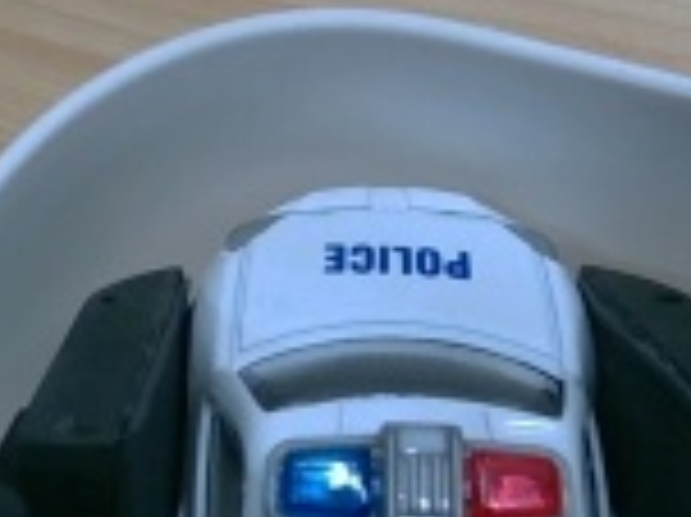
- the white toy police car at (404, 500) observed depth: 79 mm
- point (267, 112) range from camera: 108 mm
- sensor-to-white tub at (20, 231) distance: 95 mm
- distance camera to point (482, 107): 104 mm
